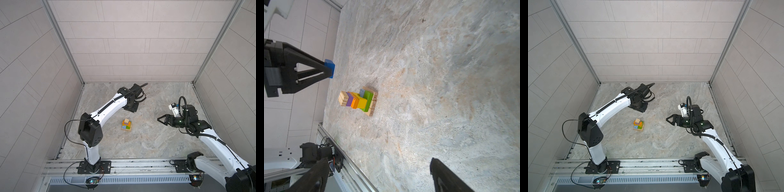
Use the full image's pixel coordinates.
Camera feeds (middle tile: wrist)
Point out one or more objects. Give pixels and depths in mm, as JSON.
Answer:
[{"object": "plain tan wooden top block", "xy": [343, 96], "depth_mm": 282}, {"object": "wood block tower", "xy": [358, 100], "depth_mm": 308}, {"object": "cube", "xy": [332, 66], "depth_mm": 220}]

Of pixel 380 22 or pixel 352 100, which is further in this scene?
pixel 380 22

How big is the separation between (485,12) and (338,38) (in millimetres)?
692

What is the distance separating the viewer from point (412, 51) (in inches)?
11.27

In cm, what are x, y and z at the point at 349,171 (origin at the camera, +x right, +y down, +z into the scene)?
(-16.5, 27.5, 38.0)

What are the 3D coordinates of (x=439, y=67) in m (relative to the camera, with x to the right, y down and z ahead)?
(0.096, -0.054, 0.239)

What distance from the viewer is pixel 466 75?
208 millimetres

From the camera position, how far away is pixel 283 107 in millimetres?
548

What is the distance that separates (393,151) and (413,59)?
0.226m

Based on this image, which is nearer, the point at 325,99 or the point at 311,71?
the point at 311,71

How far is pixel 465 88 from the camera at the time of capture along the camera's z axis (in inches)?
8.10

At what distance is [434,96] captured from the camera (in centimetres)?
23.4

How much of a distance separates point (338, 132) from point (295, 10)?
2.216 ft

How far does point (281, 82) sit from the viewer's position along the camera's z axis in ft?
0.473

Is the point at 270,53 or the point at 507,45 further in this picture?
the point at 507,45

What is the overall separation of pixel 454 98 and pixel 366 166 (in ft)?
1.030

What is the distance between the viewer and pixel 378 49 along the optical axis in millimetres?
381

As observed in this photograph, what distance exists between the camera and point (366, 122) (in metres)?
0.363
